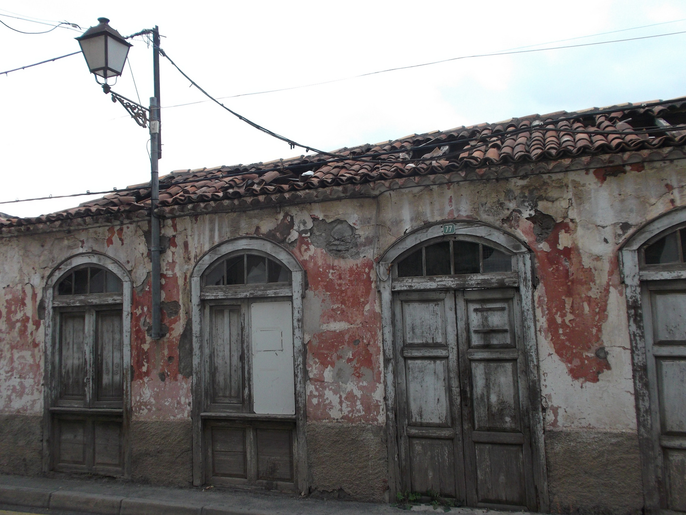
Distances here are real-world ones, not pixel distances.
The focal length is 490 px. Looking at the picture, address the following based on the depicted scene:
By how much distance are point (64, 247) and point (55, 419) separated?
2.38 metres

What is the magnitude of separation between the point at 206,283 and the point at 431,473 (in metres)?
3.45

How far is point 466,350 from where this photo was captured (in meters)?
5.15

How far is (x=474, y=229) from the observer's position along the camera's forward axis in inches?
202

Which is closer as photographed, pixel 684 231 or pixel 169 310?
pixel 684 231

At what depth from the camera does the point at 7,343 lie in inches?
277

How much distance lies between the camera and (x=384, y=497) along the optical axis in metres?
5.16

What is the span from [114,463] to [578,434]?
220 inches

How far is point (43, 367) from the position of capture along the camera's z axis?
22.3 ft

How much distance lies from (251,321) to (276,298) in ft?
1.44

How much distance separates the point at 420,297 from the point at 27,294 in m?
5.62

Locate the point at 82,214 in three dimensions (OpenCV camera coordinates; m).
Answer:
(-3.48, -0.57, 6.54)

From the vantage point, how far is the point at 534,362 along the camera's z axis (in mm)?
4809

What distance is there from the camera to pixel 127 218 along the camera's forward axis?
6512 millimetres

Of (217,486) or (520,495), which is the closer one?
(520,495)

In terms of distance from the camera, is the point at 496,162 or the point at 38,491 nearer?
the point at 496,162

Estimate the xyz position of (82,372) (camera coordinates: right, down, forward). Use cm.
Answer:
(-359, 158, 675)

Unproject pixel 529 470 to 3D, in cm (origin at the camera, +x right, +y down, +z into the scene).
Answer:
(182, 208, 479)

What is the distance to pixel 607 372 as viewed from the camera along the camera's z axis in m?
4.60

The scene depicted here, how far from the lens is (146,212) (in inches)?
250

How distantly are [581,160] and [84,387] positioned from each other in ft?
21.9
